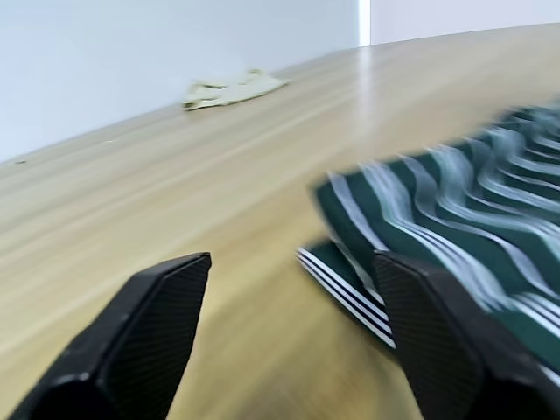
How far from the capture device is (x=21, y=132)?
475 mm

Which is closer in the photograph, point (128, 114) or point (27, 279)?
point (27, 279)

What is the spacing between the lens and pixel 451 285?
65mm

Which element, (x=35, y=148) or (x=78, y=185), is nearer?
(x=78, y=185)

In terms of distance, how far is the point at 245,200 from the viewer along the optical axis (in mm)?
230

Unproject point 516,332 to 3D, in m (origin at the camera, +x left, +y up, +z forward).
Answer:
(-0.085, -0.038, 0.096)

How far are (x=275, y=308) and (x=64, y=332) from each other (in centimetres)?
12.5

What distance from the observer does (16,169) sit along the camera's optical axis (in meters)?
0.446

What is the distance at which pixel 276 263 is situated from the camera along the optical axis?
161 millimetres

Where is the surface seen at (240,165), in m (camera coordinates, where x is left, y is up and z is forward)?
(0.048, 0.069, 0.290)

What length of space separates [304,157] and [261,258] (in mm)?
150

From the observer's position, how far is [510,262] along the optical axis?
122 millimetres

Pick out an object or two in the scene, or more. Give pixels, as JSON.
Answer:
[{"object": "pale crumpled cloth", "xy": [231, 88]}, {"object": "T-shirt", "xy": [446, 227]}]

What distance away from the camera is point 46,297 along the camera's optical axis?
0.178 m

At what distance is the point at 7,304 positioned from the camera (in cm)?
17.9

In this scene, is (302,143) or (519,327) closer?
(519,327)

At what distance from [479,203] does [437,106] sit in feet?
0.727

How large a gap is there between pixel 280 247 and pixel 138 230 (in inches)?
5.12
